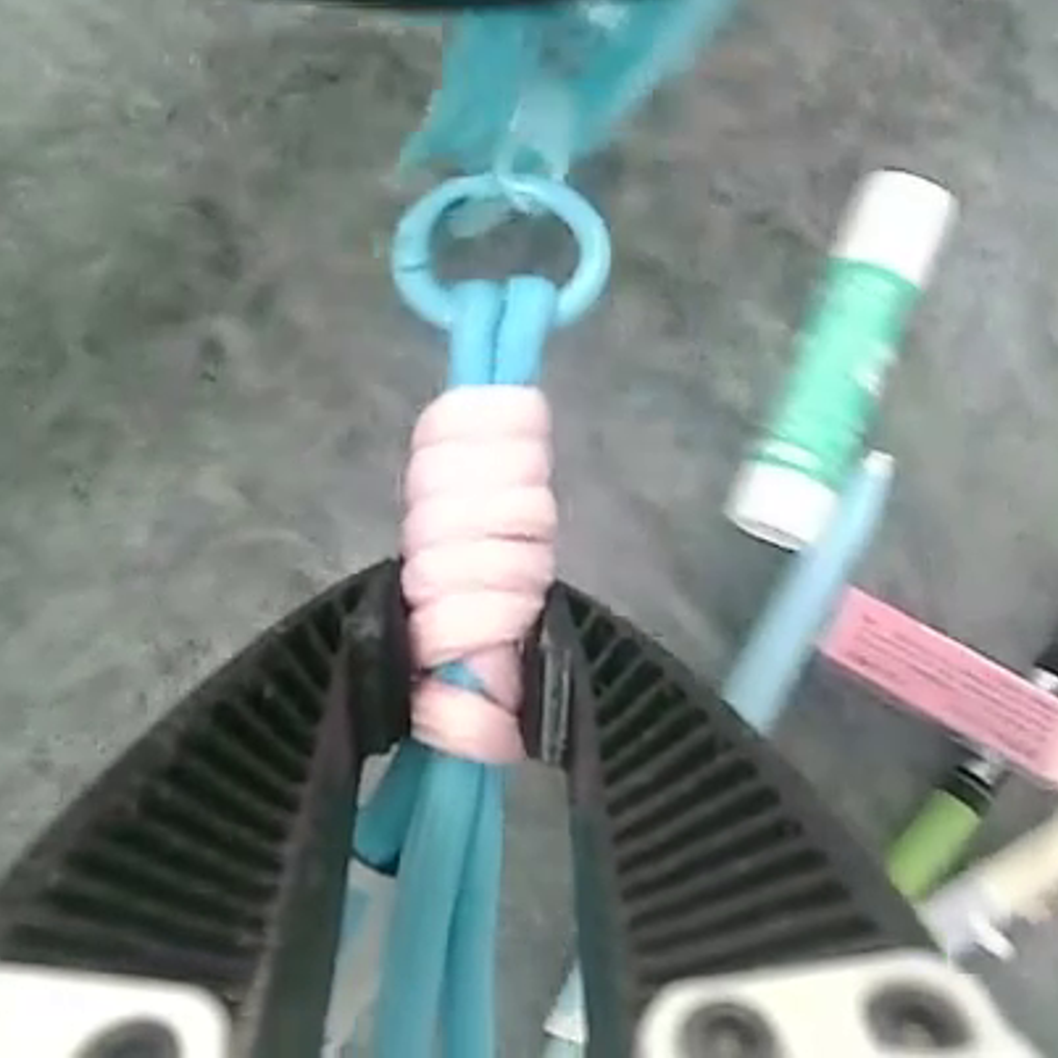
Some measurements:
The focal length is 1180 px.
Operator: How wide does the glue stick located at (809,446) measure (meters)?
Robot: 0.019m.
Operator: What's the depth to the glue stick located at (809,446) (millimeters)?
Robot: 239mm.
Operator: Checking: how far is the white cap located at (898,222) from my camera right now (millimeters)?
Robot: 250mm.
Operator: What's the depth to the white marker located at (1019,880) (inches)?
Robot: 9.8in.
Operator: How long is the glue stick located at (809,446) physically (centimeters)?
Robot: 8.4cm.
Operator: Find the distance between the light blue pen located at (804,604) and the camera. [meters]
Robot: 0.244m.
